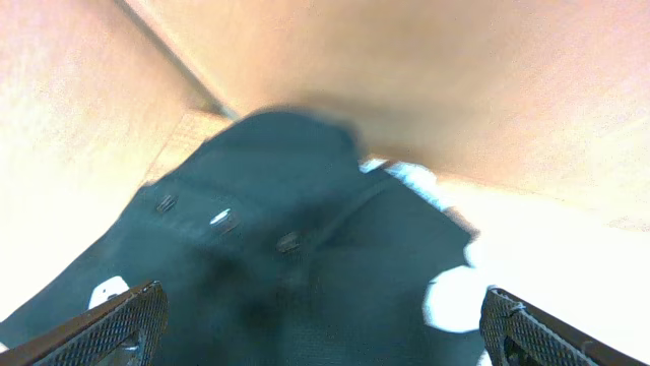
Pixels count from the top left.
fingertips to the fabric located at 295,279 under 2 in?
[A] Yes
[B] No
[B]

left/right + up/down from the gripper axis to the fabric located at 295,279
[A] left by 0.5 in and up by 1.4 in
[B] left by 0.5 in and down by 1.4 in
[B]

